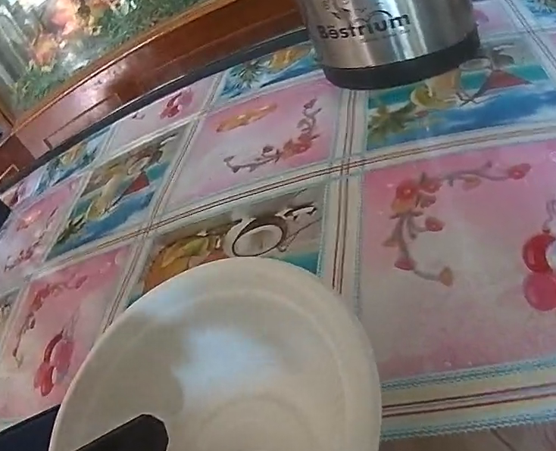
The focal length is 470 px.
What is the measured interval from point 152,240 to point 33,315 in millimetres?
121

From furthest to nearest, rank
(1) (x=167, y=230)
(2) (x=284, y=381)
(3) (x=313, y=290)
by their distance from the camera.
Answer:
(1) (x=167, y=230) → (2) (x=284, y=381) → (3) (x=313, y=290)

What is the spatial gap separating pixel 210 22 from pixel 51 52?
52.2 cm

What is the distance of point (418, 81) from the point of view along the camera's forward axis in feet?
1.010

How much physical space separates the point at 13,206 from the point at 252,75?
37.1 centimetres

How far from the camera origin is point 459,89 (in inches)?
11.08

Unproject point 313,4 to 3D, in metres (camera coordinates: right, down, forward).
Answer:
(0.017, -0.156, 0.301)

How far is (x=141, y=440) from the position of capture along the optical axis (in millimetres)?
147

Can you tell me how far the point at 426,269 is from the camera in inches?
7.40

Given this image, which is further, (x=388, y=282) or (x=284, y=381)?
(x=388, y=282)

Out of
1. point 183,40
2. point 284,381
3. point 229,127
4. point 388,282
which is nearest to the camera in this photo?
point 284,381

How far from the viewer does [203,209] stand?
0.986ft

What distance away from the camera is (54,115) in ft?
4.283

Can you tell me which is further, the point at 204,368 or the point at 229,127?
the point at 229,127

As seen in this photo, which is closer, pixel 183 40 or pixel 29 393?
pixel 29 393

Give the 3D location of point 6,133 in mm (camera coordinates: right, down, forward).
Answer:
(-898, -354, 1344)

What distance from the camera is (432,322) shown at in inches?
6.61

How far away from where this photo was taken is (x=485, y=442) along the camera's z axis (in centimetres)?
12.6

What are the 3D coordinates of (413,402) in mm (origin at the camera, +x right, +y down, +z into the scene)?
(47, 61, 148)

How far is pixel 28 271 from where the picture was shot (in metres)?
0.387

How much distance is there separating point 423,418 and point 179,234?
196 mm

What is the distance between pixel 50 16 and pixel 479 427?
1428 millimetres

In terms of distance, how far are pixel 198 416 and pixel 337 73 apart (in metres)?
0.257
